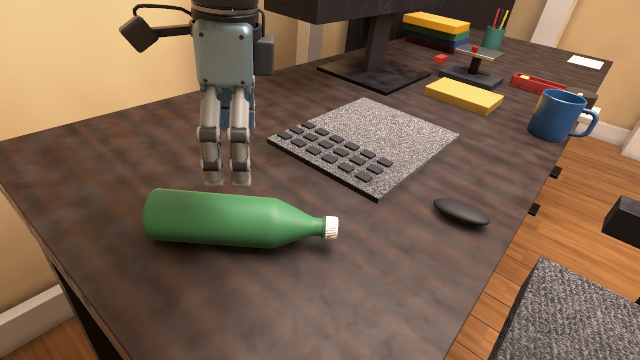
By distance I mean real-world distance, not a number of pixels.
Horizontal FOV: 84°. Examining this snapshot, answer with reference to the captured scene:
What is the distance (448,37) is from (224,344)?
1.346 metres

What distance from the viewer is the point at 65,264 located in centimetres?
42.2

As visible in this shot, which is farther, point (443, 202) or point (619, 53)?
point (619, 53)

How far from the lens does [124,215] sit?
0.498 meters

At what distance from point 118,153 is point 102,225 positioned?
0.188m

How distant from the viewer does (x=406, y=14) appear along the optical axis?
1402 millimetres

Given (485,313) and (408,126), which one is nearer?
(408,126)

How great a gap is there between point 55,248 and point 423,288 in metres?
0.459

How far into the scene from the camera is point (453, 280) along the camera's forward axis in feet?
1.510

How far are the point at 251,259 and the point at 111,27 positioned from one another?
0.820 m

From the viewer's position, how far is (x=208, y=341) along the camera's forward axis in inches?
14.27

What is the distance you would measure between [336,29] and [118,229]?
56.00 inches

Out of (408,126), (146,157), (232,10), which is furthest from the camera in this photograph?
(408,126)

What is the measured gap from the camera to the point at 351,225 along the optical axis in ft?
1.730

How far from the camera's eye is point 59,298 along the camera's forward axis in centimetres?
108.2

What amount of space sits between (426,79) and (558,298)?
71.5 centimetres

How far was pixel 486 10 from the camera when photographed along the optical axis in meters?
2.242

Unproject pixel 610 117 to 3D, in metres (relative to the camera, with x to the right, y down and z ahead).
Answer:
(2.177, -0.468, 2.668)

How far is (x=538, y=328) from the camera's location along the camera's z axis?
0.601 metres

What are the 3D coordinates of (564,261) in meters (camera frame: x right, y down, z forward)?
(1.083, 0.361, 1.577)

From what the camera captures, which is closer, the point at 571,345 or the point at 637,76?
the point at 571,345

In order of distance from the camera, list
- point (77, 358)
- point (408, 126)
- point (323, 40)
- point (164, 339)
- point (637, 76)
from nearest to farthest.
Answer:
point (164, 339), point (408, 126), point (77, 358), point (323, 40), point (637, 76)

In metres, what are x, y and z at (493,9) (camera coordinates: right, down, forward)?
(1.140, -1.120, 2.338)
